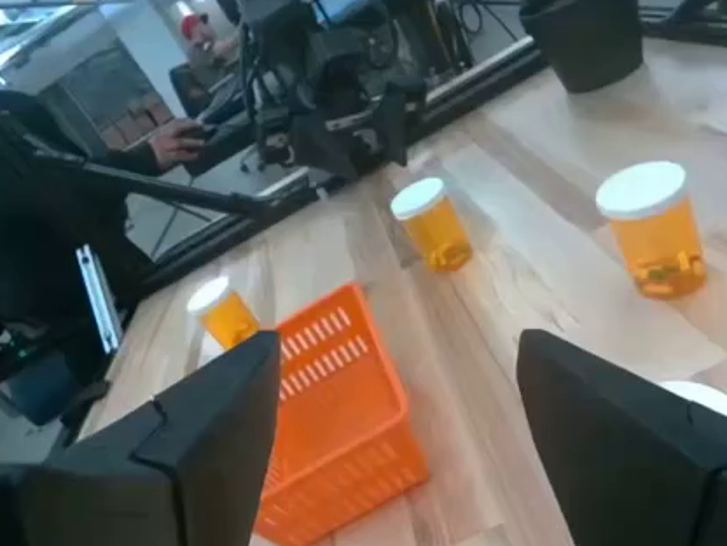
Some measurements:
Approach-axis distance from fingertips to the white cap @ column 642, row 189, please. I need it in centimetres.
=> 19.5 cm.
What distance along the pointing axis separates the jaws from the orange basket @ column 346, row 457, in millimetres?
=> 126 mm.
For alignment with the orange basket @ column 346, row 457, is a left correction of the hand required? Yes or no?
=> Yes.
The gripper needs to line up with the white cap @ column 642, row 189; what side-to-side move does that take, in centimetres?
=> Right 14.5 cm.
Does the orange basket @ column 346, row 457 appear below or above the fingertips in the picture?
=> Below.
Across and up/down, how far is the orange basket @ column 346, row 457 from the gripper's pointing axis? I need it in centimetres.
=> Left 1.1 cm / down 13.3 cm.
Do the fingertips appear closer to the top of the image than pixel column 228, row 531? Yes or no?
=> Yes.
